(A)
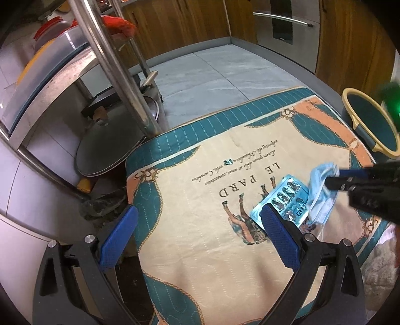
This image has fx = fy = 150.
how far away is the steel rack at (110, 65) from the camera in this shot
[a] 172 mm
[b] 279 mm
a

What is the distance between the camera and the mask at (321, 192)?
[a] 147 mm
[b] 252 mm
a

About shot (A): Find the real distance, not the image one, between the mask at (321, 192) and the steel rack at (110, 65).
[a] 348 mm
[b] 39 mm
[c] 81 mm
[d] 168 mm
a

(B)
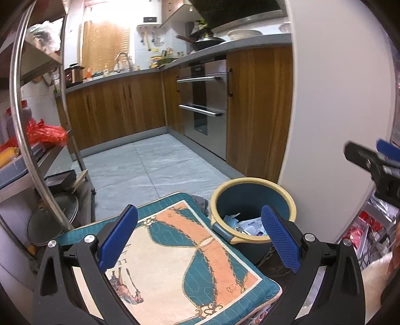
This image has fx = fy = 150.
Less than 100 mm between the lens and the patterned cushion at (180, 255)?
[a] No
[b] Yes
a

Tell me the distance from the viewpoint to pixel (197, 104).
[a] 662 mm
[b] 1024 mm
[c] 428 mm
b

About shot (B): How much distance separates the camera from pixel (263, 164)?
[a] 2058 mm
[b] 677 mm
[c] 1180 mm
b

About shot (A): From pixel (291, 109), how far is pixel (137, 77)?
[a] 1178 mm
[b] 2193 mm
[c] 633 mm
c

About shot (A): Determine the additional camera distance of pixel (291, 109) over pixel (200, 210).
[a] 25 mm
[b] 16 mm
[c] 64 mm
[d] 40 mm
c

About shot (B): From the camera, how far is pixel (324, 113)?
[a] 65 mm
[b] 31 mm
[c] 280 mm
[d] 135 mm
c

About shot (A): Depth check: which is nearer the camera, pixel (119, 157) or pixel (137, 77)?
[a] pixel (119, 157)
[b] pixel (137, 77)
a

